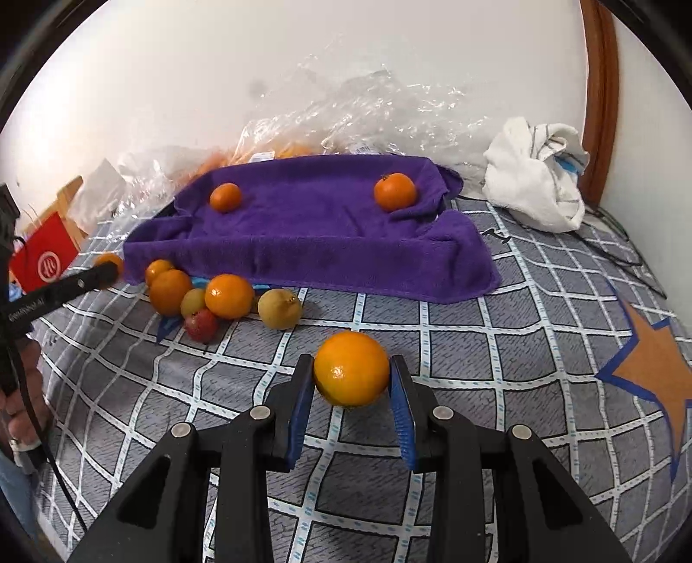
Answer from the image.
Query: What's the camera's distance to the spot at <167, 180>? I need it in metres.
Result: 0.351 m from the camera.
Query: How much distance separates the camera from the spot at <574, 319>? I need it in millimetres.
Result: Close to 145 mm.
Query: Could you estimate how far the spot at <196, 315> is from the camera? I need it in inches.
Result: Its depth is about 6.2 in.
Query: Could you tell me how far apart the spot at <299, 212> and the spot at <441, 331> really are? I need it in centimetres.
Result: Roughly 19.5 cm in a straight line.
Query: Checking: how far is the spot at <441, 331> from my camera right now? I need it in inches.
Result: 6.2 in or so.
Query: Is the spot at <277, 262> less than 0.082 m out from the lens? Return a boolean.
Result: False
